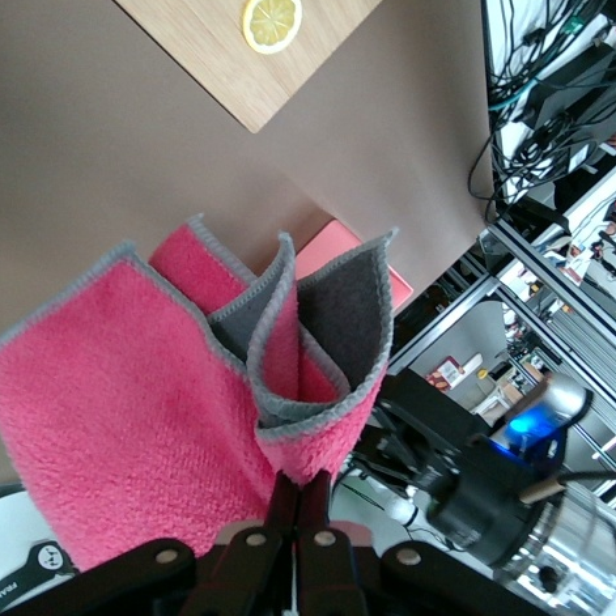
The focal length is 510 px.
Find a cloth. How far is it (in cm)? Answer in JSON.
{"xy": [151, 400], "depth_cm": 18.8}
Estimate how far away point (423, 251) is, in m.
1.205
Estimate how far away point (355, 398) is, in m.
0.153
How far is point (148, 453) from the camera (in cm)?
18.1
